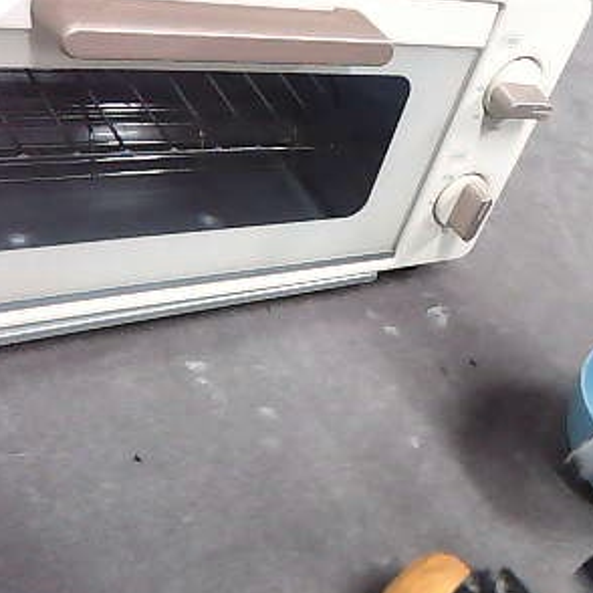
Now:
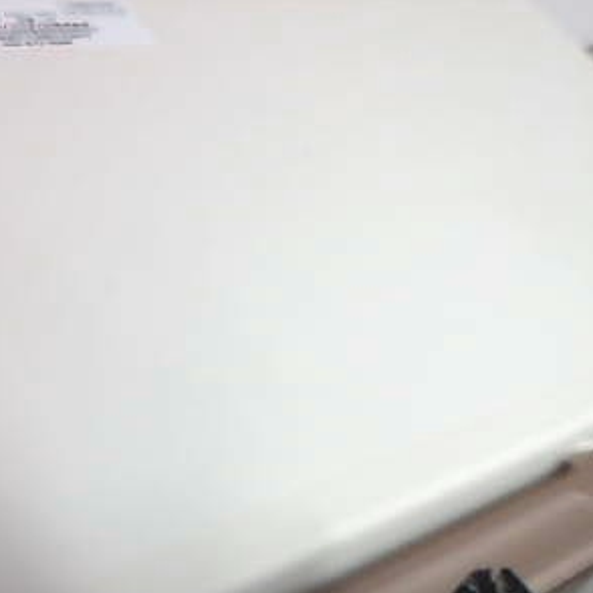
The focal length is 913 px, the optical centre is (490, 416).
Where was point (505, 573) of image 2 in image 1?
on the gripper
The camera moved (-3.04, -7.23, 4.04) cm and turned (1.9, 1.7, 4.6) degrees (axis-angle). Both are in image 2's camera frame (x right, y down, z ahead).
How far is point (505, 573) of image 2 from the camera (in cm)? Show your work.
Match in image 1: it moves with the camera, so can't triangulate
Estimated depth ≈ 12.8 cm
